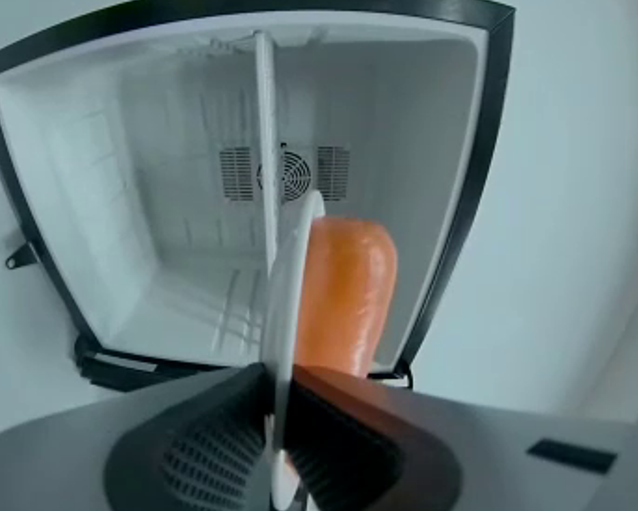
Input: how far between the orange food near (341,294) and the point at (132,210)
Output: 42.2 centimetres.
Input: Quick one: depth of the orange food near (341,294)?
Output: 11.8 centimetres.
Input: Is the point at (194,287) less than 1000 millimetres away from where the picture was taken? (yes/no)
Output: Yes.
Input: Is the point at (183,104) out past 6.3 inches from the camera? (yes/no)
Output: Yes.
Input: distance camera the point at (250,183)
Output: 41.8 centimetres.
